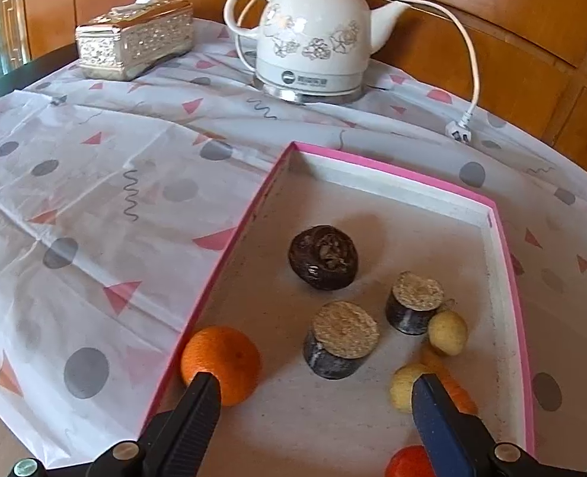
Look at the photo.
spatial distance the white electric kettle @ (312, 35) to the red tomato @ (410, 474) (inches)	16
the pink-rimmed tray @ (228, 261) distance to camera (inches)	8
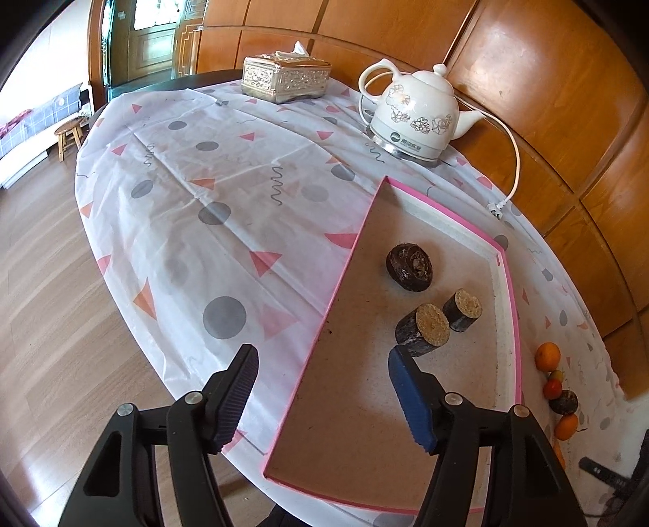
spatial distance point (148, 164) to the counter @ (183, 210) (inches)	4
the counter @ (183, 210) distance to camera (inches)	8
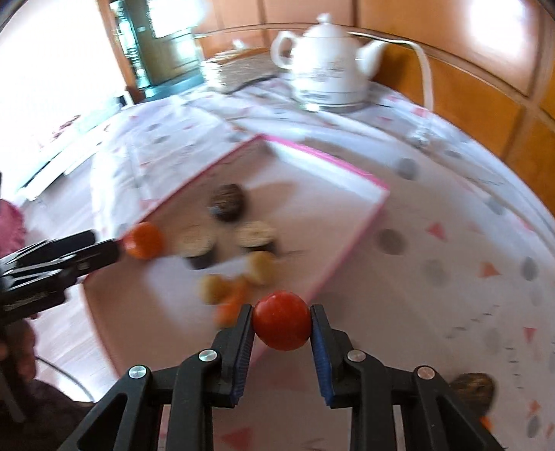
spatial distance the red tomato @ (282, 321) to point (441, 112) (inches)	18
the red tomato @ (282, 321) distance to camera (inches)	4
